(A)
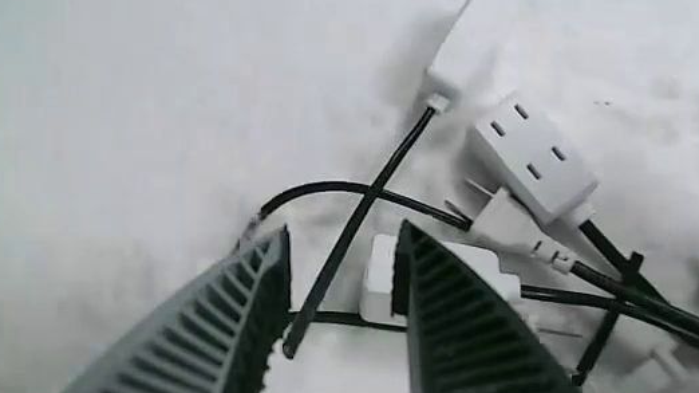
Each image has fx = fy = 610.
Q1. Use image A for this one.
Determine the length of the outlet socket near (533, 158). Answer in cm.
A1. 4.4 cm.

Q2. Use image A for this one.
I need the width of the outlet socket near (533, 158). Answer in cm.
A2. 2.6 cm.

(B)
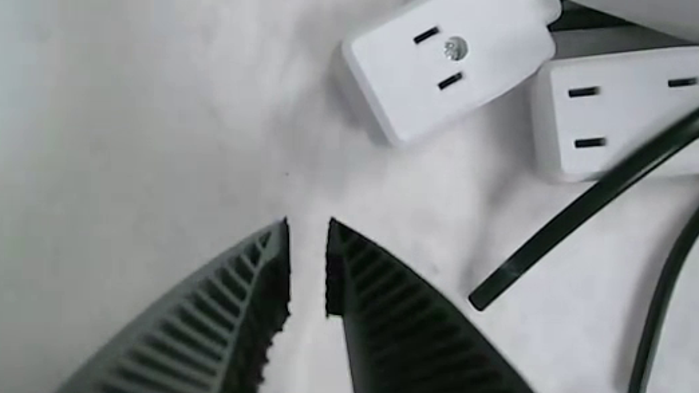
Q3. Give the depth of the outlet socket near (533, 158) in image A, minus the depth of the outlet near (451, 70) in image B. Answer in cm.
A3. 9.2 cm.

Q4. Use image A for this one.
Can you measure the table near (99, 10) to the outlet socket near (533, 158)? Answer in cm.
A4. 19.0 cm.

